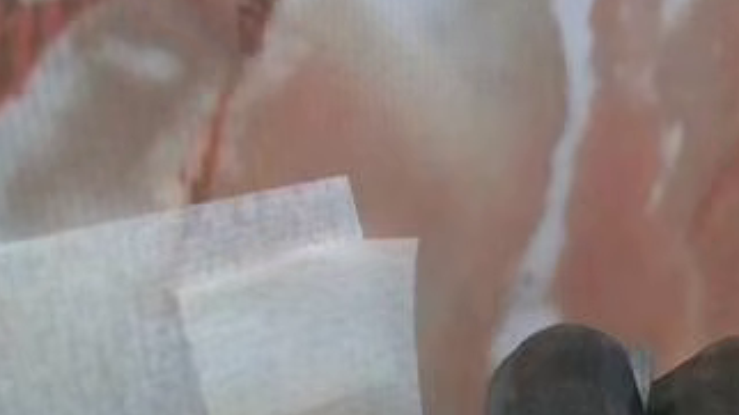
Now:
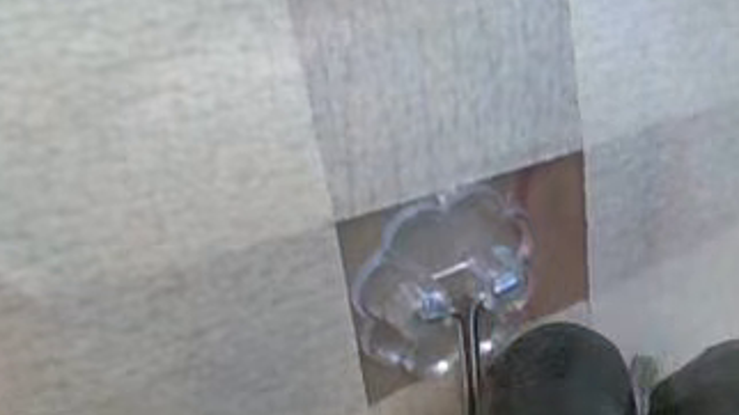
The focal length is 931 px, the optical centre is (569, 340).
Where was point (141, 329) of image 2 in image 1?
out of view
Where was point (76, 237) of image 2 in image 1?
out of view
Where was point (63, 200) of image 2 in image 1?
out of view
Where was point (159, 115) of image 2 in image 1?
out of view
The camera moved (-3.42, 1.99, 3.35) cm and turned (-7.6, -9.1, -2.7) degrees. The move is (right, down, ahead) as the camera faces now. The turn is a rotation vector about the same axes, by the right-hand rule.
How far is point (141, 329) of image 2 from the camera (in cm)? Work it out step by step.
Same point in image 1: out of view, so can't triangulate
Depth: about 8.0 cm
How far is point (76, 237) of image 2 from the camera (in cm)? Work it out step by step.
Same point in image 1: out of view, so can't triangulate
Depth: about 7.4 cm
